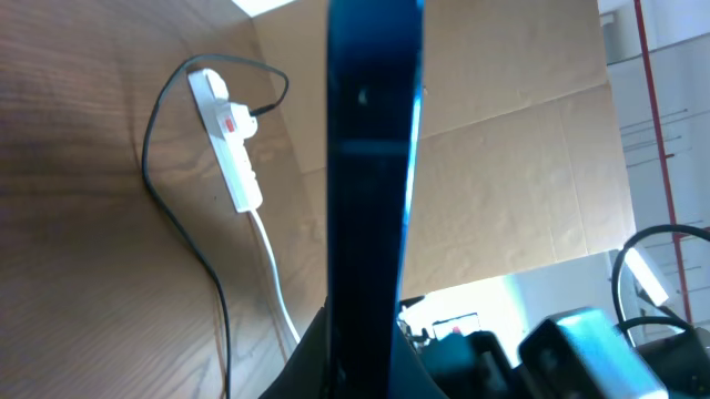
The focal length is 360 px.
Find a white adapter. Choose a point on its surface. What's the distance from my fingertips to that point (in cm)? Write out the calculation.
Where the fingertips would meet: at (354, 327), depth ~ 9.5 cm
White adapter: at (227, 120), depth ~ 48.8 cm
Ahead = object depth - fingertip depth = 48.8 - 9.5 = 39.3 cm
Right of the fingertips ~ -17.6 cm
Down from the fingertips ~ -14.2 cm
Total distance = sqrt(ahead**2 + right**2 + down**2) = sqrt(39.3**2 + (-17.6)**2 + (-14.2)**2) = 45.3 cm
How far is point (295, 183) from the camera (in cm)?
88.5
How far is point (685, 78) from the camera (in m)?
2.47
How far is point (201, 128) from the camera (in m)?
0.49
